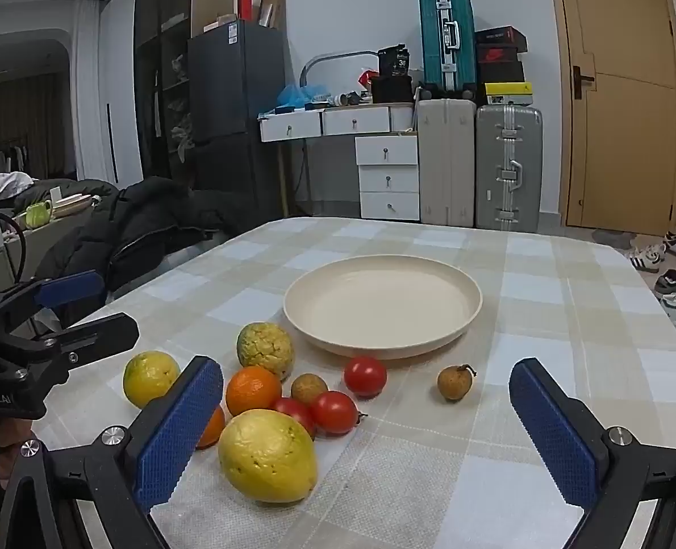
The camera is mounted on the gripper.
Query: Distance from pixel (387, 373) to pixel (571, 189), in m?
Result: 2.21 metres.
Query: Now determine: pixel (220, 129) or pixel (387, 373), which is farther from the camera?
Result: Pixel (220, 129).
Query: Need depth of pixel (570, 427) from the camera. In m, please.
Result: 0.06 metres.
